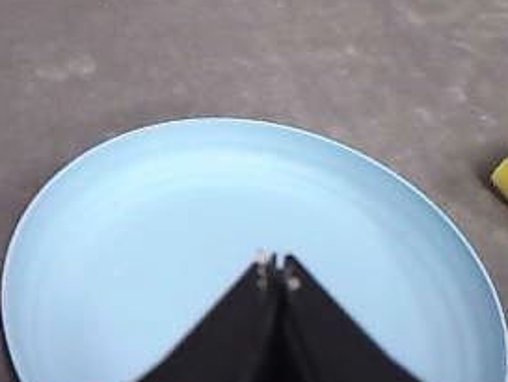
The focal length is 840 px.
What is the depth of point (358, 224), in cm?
40.4
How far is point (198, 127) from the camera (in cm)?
40.6
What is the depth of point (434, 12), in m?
0.60
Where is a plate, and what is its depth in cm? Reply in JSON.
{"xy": [140, 233], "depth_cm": 37.2}
